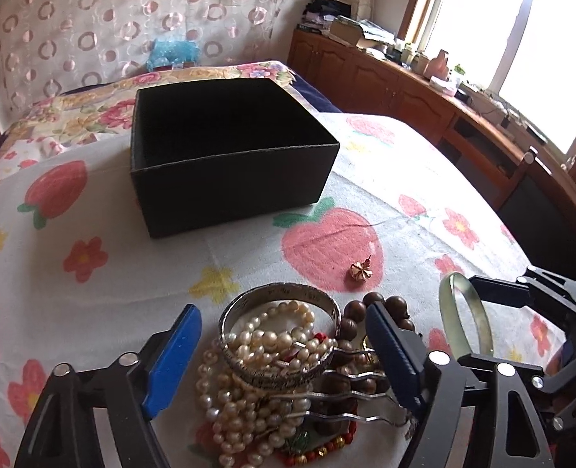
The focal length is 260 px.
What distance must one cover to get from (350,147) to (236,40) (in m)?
1.916

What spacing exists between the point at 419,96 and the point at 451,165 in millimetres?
1066

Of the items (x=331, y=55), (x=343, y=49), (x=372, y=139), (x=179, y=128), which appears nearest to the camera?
(x=179, y=128)

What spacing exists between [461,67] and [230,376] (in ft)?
5.736

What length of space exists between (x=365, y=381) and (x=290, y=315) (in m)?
0.055

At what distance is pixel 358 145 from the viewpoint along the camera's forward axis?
28.2 centimetres

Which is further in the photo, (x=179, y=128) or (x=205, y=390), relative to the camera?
(x=179, y=128)

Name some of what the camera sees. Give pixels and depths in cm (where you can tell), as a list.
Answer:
- silver bangle (285,294)
- small gold earring (359,269): 16.6 cm
- pearl necklace (243,407)
- open black box (235,181): 14.4 cm
- floral quilt (96,109): 74.2 cm
- circle-patterned curtain (117,17)

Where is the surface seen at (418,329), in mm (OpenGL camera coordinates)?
(89, -64, -150)

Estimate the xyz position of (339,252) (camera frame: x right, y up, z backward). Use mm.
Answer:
(36, -13, -177)

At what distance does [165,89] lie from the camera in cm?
18.0

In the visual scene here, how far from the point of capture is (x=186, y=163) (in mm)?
119

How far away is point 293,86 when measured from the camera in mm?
1099

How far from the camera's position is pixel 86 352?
0.320 feet

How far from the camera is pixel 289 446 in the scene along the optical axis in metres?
0.089

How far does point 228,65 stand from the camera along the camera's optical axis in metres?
1.661

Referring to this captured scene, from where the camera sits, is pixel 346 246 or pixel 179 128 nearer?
pixel 346 246

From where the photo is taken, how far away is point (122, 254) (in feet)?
0.458
